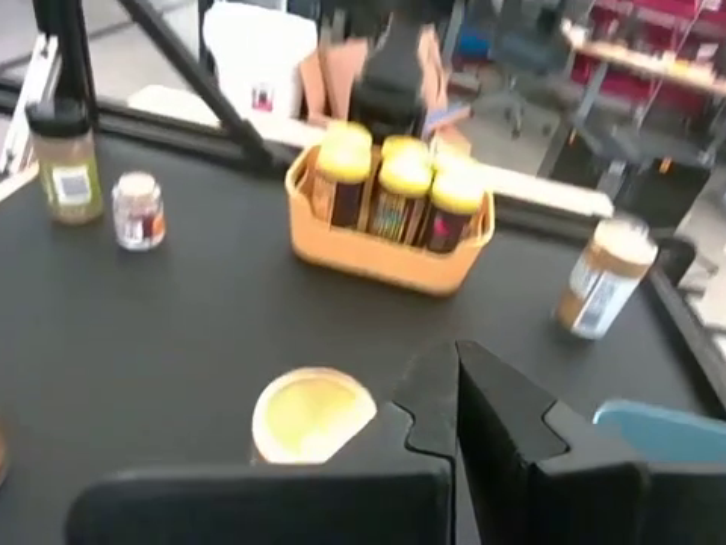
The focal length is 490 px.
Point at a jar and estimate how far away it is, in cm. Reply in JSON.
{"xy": [59, 123], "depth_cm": 40.5}
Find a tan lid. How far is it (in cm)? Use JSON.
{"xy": [315, 406], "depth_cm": 23.3}
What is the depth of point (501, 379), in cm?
8.3
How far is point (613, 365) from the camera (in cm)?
48.3
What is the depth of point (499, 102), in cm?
373.9
